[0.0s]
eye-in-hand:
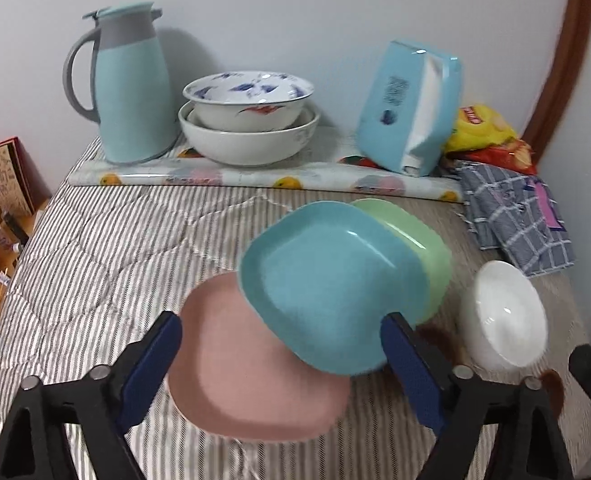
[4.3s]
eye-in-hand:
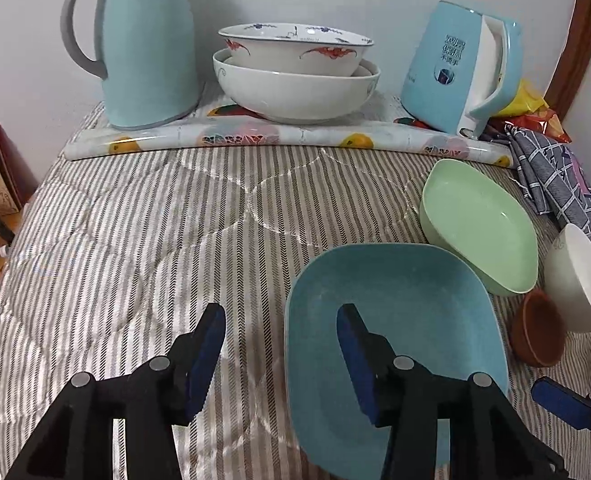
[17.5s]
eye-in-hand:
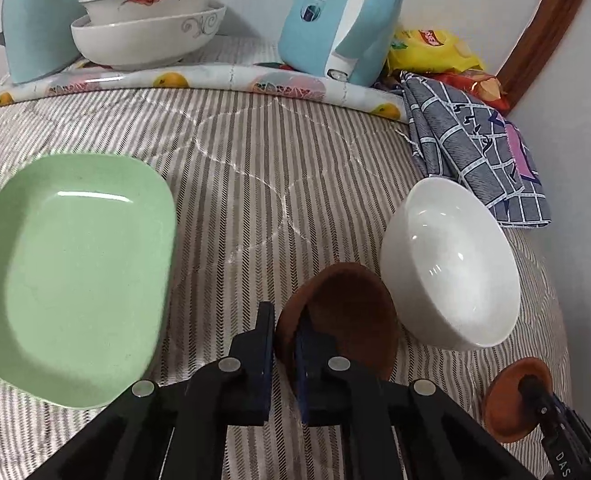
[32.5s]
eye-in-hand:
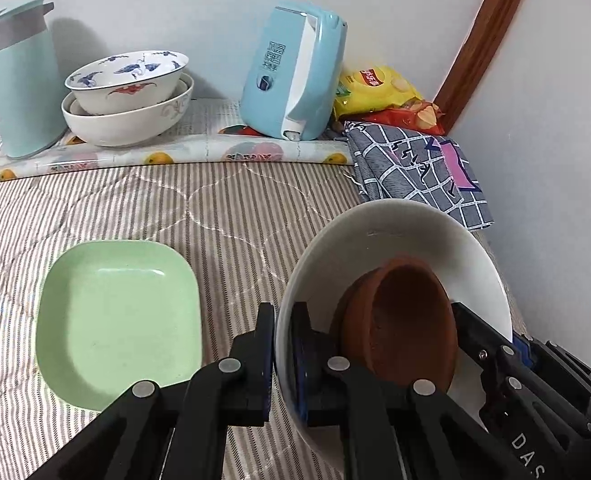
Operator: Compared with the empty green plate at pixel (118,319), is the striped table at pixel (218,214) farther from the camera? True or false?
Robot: True
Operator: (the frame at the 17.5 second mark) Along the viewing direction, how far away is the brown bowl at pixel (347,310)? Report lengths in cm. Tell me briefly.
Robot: 13.5 cm, roughly.
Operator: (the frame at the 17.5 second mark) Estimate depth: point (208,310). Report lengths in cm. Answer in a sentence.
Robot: Its depth is about 15.4 cm.
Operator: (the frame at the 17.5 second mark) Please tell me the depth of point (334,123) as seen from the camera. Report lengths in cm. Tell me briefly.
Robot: Close to 27.6 cm.
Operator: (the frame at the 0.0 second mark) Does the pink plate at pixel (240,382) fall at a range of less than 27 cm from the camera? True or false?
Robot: True
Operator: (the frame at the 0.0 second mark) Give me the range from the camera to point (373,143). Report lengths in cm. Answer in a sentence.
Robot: It's about 39.4 cm away.
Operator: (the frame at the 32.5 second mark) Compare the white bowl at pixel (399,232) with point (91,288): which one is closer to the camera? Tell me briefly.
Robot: Closer: the white bowl at pixel (399,232)
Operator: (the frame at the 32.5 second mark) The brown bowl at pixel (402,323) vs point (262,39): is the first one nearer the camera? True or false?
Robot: True
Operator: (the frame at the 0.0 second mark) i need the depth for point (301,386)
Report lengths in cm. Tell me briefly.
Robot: Somewhere near 20.5 cm.
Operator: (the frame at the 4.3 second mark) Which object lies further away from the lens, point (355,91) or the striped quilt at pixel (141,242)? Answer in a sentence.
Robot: Point (355,91) is further away.
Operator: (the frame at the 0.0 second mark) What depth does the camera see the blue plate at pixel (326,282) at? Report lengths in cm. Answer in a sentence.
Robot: It's roughly 23.6 cm from the lens.
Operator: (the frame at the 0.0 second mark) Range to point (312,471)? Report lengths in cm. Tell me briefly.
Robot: About 16.4 cm.
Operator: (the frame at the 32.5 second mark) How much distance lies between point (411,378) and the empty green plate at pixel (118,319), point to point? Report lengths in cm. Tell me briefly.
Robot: Just about 22.2 cm.
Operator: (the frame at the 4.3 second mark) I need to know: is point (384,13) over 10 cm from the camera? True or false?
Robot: True
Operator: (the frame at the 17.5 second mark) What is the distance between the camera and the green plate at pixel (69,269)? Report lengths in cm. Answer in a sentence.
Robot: The camera is 12.8 cm from the green plate at pixel (69,269).
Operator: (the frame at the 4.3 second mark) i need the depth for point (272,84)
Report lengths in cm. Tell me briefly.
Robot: Approximately 22.2 cm.
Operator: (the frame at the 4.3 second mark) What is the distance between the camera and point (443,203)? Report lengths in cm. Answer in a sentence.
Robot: It's about 25.6 cm away.
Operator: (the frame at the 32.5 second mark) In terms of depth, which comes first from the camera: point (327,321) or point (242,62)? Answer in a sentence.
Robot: The closer one is point (327,321).
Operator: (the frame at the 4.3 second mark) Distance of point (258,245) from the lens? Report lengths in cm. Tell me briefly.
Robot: Approximately 20.5 cm.
